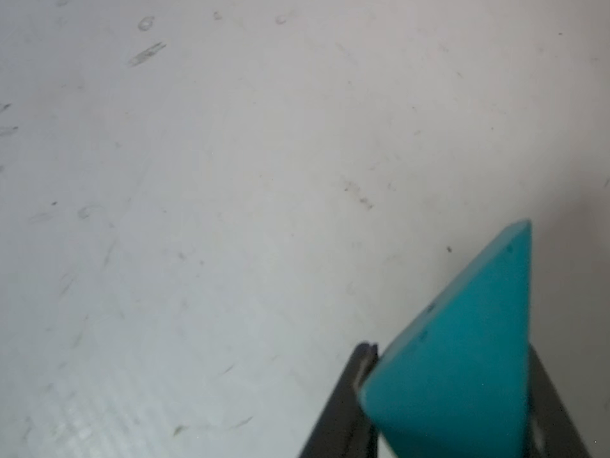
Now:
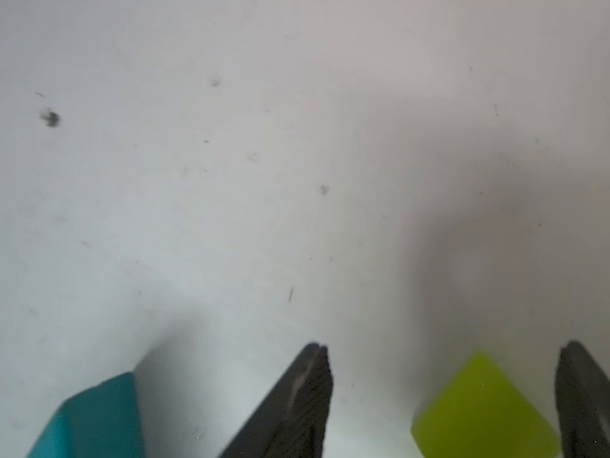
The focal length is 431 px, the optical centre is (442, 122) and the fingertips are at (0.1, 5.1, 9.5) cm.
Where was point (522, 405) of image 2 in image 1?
out of view
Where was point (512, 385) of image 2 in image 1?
out of view
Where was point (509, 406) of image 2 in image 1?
out of view
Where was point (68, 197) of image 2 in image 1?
[452, 35]
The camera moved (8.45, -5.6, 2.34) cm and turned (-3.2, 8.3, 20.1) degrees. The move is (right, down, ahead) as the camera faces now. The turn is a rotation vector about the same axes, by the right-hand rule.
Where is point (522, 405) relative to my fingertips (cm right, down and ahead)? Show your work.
Same point in image 1: out of view, so can't triangulate
Depth ≈ 12.2 cm
Right of the camera ≈ 2.3 cm
Down from the camera ≈ 7.5 cm
Offset = (right, down, depth) − fingertips = (2.3, 7.5, 12.2) − (0.1, 5.1, 9.5) = (2.2, 2.4, 2.7) cm
Between the fingers? no
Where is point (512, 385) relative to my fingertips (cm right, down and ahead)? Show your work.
Same point in image 1: out of view, so can't triangulate
Depth ≈ 12.5 cm
Right of the camera ≈ 2.0 cm
Down from the camera ≈ 7.1 cm
Offset = (right, down, depth) − fingertips = (2.0, 7.1, 12.5) − (0.1, 5.1, 9.5) = (1.9, 2.0, 3.0) cm
Between the fingers? no
